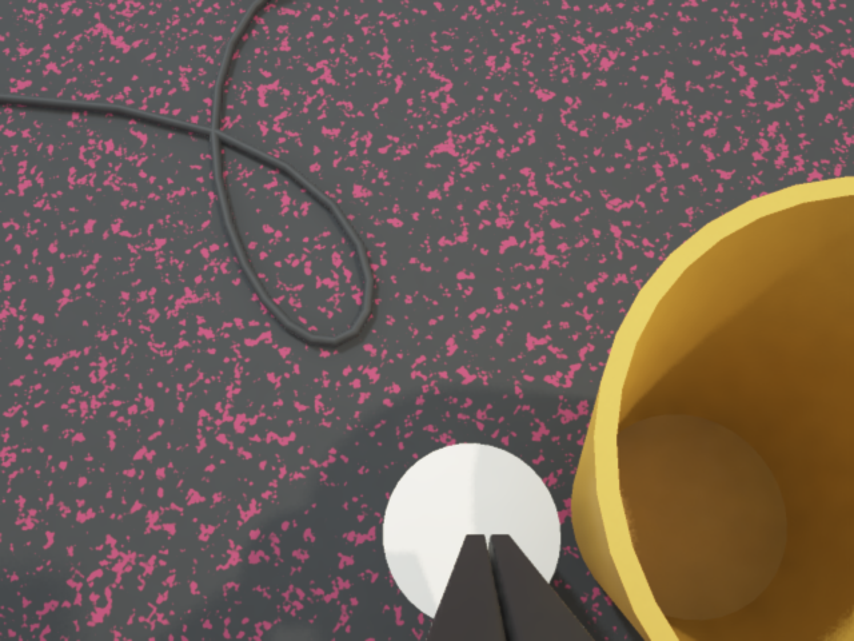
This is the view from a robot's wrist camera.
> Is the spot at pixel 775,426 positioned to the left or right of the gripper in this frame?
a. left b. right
b. right
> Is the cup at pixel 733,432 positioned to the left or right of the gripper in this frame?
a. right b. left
a. right
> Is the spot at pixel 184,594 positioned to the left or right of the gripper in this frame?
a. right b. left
b. left
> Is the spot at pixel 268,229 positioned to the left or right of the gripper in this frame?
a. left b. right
a. left
